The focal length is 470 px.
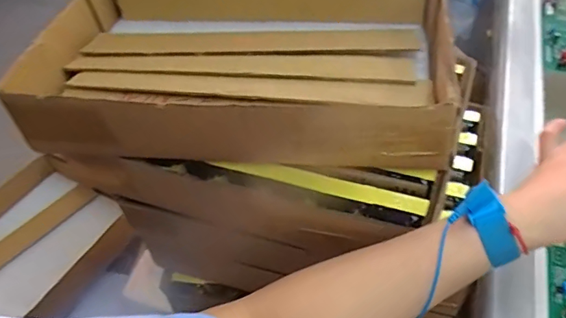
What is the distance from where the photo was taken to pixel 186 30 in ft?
1.72

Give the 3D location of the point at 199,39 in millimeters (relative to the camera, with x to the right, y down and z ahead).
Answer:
(-83, -120, 492)

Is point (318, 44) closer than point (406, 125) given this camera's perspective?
No

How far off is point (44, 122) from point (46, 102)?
30mm

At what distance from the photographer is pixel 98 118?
377 millimetres

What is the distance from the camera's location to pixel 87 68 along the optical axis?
18.87 inches

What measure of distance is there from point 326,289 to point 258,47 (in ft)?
0.84

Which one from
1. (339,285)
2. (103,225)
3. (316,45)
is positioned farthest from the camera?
(103,225)

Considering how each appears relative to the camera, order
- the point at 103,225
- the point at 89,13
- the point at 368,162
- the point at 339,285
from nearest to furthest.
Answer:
the point at 339,285
the point at 368,162
the point at 89,13
the point at 103,225

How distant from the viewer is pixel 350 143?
1.241ft

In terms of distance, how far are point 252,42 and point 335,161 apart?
163 millimetres

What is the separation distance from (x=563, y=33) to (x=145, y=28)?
511 mm

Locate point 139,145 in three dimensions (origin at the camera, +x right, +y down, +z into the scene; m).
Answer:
(-0.117, -0.011, 0.406)

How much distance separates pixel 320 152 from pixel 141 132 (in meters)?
0.14

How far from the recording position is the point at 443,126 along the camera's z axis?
0.34 meters

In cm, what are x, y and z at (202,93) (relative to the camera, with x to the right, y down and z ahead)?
(-7.0, -5.8, 43.1)

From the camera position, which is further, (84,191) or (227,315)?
(84,191)

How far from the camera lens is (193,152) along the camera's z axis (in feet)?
1.35

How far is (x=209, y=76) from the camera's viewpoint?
450mm

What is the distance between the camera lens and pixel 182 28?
52.8 centimetres

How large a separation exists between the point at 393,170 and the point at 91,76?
294mm

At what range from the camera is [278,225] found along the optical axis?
0.43 metres

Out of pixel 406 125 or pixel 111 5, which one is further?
pixel 111 5
